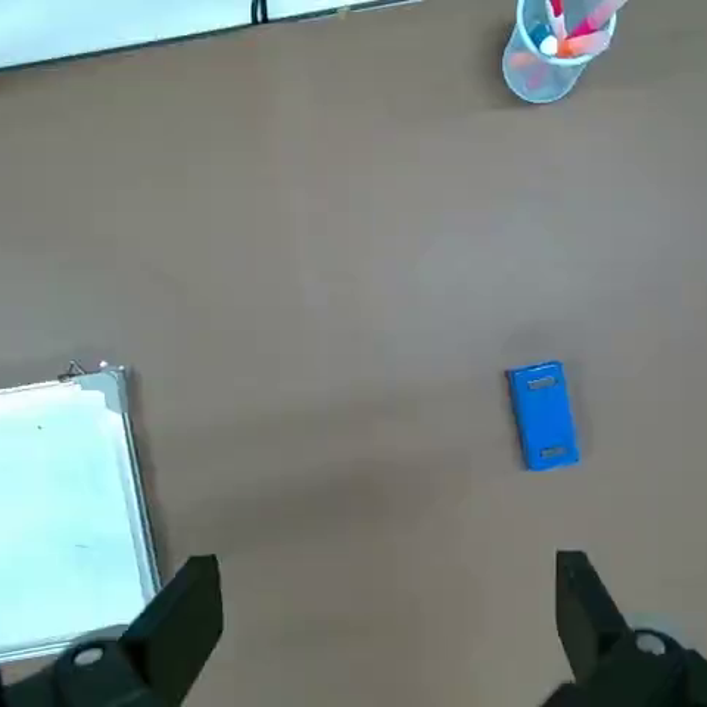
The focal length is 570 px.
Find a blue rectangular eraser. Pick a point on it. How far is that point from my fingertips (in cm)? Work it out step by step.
Where the fingertips would meet: pixel (393, 555), depth ≈ 15.6 cm
Blue rectangular eraser: pixel (538, 386), depth ≈ 58.7 cm
Forward = object depth − fingertip depth = 58.7 − 15.6 = 43.1 cm
Right of the fingertips ≈ 12.5 cm
Down from the fingertips ≈ -2.3 cm
Distance = √(forward² + right² + down²) = √(43.1² + 12.5² + (-2.3)²) = 44.9 cm
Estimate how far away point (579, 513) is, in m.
0.625
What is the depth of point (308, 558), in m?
0.626
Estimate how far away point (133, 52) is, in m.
0.595
